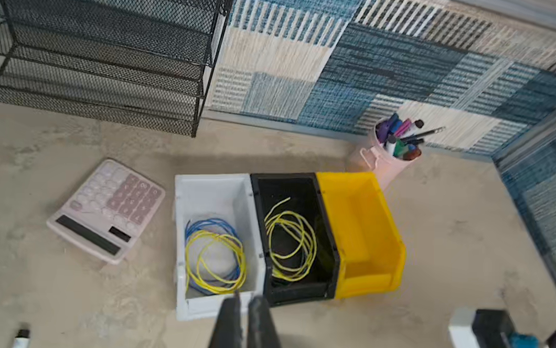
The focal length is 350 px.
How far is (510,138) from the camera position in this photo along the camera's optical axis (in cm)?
91.8

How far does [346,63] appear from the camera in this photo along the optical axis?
676 millimetres

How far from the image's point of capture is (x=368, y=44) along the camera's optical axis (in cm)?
64.2

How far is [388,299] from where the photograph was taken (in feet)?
2.169

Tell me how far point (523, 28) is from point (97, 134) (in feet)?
2.577

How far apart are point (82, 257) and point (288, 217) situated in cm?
33.1

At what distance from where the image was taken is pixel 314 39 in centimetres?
62.2

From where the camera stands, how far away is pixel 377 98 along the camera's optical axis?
767mm

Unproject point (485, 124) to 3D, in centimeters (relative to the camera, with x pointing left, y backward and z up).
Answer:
(-48.4, -86.7, 11.5)

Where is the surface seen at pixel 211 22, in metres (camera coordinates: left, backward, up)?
(0.111, -0.545, 0.233)

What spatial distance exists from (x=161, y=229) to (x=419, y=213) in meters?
0.520

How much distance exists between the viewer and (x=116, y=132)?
623 millimetres

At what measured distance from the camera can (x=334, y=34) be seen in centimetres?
61.7

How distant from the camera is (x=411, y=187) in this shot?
80.8cm

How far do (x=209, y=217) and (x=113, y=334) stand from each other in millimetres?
201

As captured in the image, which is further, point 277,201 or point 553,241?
point 553,241

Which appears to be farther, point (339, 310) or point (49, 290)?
point (339, 310)

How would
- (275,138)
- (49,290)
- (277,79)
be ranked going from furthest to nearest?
1. (275,138)
2. (277,79)
3. (49,290)

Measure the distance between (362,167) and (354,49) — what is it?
0.711 feet

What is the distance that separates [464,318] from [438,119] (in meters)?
0.568

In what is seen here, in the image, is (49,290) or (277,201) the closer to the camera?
(49,290)

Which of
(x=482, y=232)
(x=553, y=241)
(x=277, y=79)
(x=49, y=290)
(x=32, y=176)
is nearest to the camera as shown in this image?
(x=49, y=290)

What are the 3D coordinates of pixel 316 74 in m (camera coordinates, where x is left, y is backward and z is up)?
(-0.073, -0.693, 0.189)
